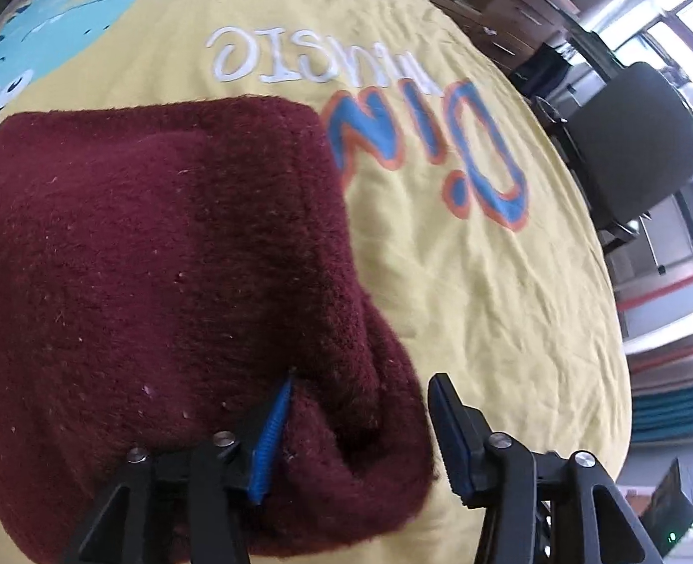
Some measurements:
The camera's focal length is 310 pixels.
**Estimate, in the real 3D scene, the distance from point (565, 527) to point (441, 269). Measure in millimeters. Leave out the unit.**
185

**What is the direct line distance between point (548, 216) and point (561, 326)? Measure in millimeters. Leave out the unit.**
135

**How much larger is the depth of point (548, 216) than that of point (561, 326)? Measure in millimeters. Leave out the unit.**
52

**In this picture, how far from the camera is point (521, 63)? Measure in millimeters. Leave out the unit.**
1140

